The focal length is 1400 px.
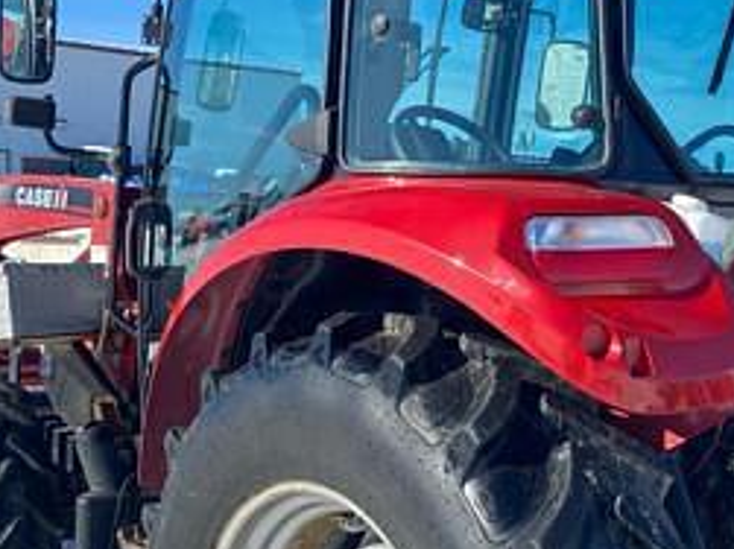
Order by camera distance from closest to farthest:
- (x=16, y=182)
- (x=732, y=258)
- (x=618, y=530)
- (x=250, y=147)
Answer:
(x=618, y=530) < (x=732, y=258) < (x=250, y=147) < (x=16, y=182)

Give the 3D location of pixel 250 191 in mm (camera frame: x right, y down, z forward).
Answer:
(-301, -212, 3617)

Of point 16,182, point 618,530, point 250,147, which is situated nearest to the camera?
point 618,530

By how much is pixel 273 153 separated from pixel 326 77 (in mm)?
383

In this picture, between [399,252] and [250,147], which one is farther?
[250,147]

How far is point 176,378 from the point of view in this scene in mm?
3417

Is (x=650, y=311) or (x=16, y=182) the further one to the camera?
(x=16, y=182)

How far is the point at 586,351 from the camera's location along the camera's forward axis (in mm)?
2230

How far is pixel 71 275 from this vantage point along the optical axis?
423cm

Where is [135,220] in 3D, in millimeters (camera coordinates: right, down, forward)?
(-658, -153, 3999)

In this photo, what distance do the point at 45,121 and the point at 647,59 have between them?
83.0 inches

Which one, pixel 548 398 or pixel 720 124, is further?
pixel 720 124

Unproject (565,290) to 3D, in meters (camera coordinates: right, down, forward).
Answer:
(0.33, 0.03, 2.32)

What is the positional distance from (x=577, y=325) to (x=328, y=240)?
621 millimetres

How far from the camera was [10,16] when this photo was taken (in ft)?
13.4

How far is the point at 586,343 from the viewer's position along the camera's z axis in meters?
2.23

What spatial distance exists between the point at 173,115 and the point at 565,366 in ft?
6.73

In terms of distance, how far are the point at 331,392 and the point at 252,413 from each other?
0.24 m

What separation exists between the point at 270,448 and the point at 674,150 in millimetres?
1020

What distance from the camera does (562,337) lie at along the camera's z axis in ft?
7.36

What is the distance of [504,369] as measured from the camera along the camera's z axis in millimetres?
2473

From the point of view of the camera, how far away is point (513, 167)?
289 centimetres

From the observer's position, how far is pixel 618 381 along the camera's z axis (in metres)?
2.22
